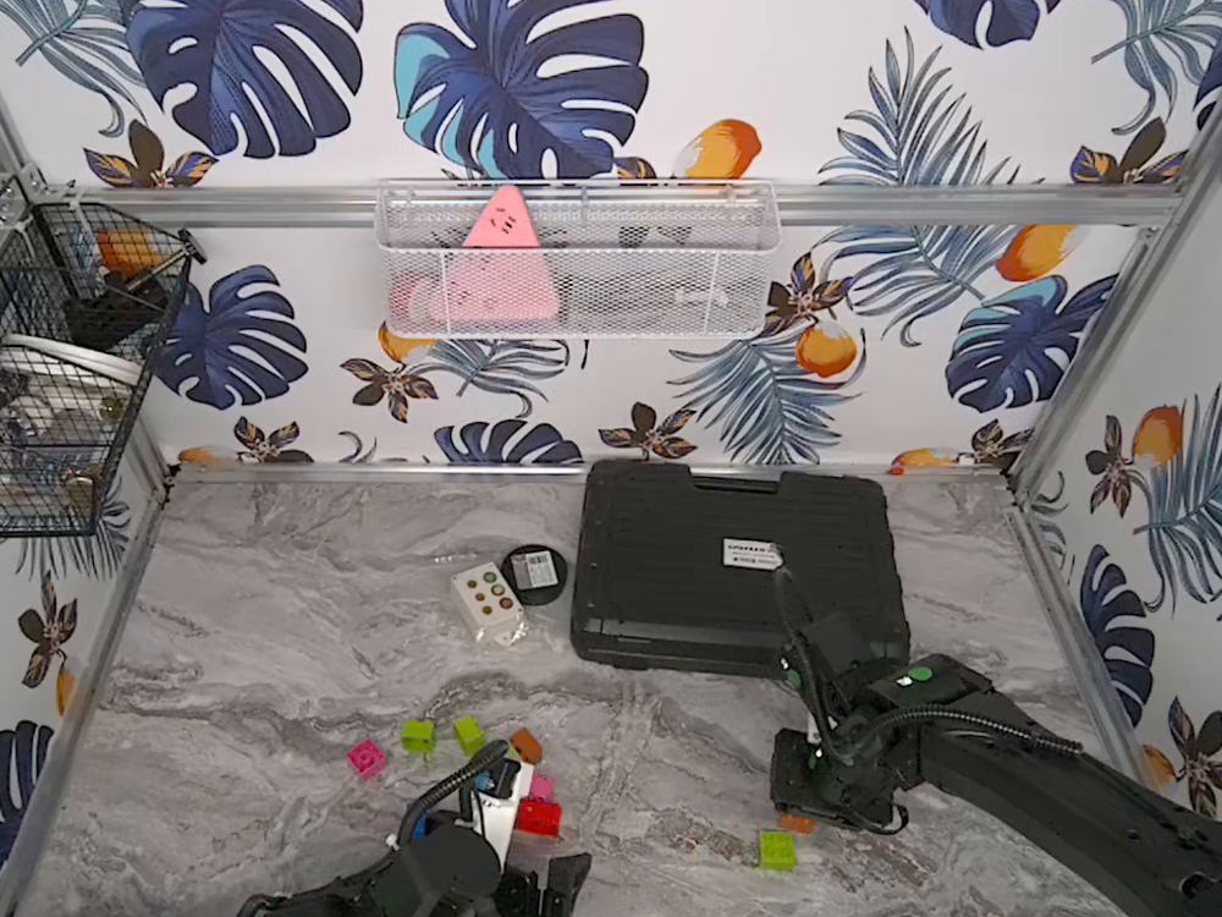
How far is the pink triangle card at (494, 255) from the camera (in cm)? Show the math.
Physical size ~ 12.4 cm
Edge pixels: (494, 191), (494, 319)
Apparent size = 319 - 191 = 128 px
Focal length ~ 910 px
Depth = focal length * physical size / apparent size = 910 * 12.4 / 128 = 88.2 cm
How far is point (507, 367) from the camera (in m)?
1.149
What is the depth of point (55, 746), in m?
1.037
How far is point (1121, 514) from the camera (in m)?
1.079
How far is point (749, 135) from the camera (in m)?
0.913
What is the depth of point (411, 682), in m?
1.040
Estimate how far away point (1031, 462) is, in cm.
122.6
